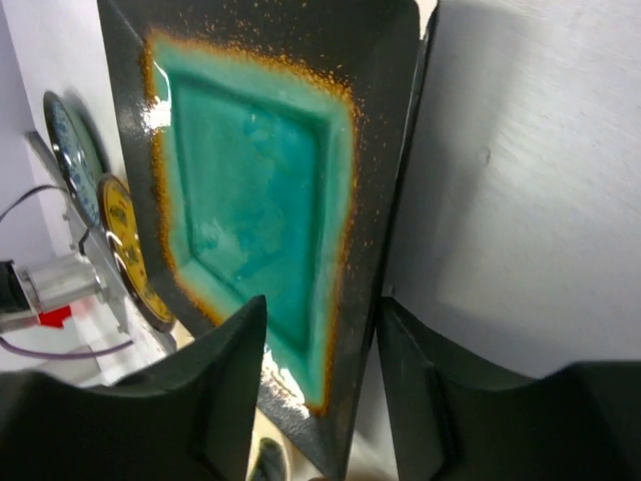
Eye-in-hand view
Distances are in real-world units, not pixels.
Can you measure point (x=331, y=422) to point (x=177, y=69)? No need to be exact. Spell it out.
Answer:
nineteen centimetres
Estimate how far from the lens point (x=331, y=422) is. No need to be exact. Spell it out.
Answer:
eighteen centimetres
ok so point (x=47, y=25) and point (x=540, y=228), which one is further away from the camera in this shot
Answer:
point (x=47, y=25)
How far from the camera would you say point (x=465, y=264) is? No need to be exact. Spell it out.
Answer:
thirteen centimetres
